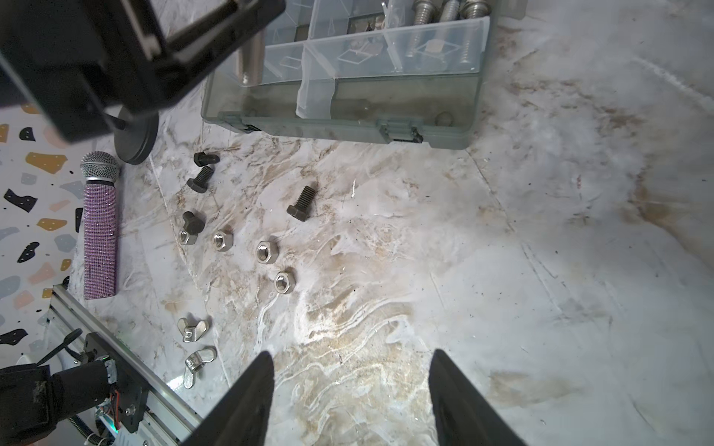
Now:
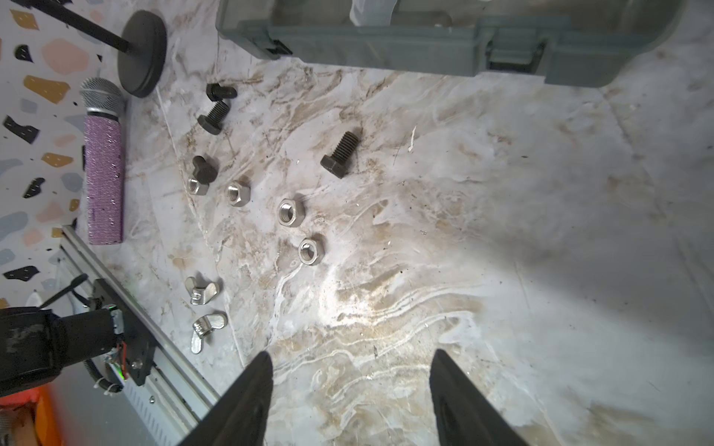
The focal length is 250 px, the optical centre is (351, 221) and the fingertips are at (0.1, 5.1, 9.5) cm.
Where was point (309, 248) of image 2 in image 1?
[283, 279]
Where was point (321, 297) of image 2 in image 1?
[295, 320]
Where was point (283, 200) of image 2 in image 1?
[260, 242]
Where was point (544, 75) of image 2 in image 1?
[428, 143]
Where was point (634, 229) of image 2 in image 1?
[498, 240]
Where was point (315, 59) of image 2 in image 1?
[279, 133]
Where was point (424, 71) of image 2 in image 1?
[355, 141]
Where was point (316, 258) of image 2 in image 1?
[288, 287]
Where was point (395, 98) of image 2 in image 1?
[339, 159]
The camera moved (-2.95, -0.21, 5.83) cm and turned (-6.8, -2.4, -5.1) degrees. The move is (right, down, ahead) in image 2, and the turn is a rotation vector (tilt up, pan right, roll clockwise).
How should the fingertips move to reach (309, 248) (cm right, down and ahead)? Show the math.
Same point in image 1: (283, 279)
Lens distortion: small
With the camera's turn undone = (283, 279) rotated by (6.8, 2.4, 5.1) degrees = (292, 242)
Parallax in x = 292 - 309 = -17 px
Pixels from centre = 292 - 351 = -59 px
Depth = (focal length * move right - pixels from centre * move ahead) / parallax = (250 * (-2.95) - (-59) * 5.83) / (-17) = (-737.5 - (-343.97)) / (-17) = -393.53 / (-17) = 23.1 cm
Right of the camera ~ -3.9 cm
Down from the camera ~ 2.3 cm
From the fingertips = (right, down, depth) - fingertips = (-3.9, 2.3, 23.1) - (0.1, 5.1, 9.5) = (-4.0, -2.8, 13.6) cm
Would the fingertips close on that exact spot? no
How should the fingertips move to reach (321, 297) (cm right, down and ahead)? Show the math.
Same point in image 1: (295, 320)
Lens distortion: small
With the camera's turn undone = (295, 320) rotated by (6.8, 2.4, 5.1) degrees = (301, 282)
Parallax in x = 301 - 321 = -20 px
Pixels from centre = 301 - 351 = -50 px
Depth = (focal length * move right - pixels from centre * move ahead) / parallax = (250 * (-2.95) - (-50) * 5.83) / (-20) = (-737.5 - (-291.5)) / (-20) = -446 / (-20) = 22.3 cm
Right of the camera ~ -2.7 cm
Down from the camera ~ 6.4 cm
From the fingertips = (right, down, depth) - fingertips = (-2.7, 6.4, 22.3) - (0.1, 5.1, 9.5) = (-2.8, 1.3, 12.8) cm
Would the fingertips close on that exact spot? no
